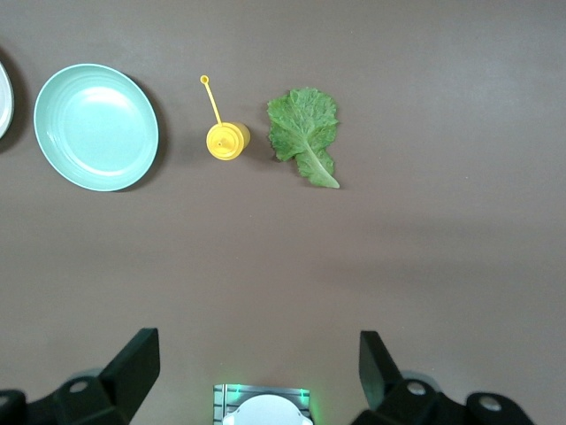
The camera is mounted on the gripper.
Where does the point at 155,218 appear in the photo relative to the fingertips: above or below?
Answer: above
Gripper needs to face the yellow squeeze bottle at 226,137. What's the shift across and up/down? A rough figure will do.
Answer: left: 59 millimetres, up: 123 millimetres
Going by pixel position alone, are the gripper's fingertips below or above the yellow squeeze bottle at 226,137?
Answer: below
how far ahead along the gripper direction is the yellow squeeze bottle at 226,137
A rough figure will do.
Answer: 277 millimetres
